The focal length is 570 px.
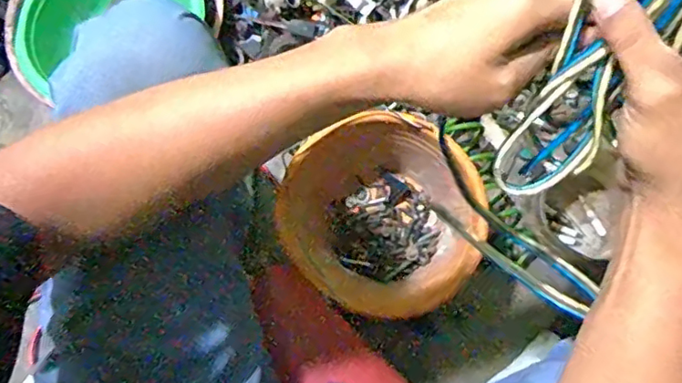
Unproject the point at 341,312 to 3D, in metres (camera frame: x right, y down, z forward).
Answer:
(0.001, 0.142, 0.670)

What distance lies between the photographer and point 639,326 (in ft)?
1.013

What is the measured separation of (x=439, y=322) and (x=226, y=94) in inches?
17.33

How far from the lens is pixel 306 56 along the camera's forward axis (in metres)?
0.344

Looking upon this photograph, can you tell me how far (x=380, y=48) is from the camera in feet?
1.103

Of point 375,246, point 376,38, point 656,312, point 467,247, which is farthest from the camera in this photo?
point 375,246

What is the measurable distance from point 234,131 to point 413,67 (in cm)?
10.8

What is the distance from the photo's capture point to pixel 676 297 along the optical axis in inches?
11.85

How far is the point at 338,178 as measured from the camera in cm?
85.7

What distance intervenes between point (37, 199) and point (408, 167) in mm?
604

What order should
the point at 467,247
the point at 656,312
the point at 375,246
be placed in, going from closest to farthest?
1. the point at 656,312
2. the point at 467,247
3. the point at 375,246

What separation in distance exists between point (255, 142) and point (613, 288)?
0.221 metres

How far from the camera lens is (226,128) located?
0.329m

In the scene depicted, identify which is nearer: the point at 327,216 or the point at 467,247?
the point at 467,247

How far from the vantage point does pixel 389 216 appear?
85.3 cm

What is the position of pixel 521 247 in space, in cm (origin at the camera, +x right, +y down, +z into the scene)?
(26.4, 8.2, 83.9)

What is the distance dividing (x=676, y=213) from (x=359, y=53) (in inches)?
7.56

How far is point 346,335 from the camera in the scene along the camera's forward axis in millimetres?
659

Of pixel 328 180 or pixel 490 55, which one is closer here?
pixel 490 55

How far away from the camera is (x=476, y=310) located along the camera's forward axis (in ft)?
2.180

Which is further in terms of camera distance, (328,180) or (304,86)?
(328,180)

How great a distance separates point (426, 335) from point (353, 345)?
0.286 ft

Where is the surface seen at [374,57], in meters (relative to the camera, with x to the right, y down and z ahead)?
(0.019, -0.078, 0.333)
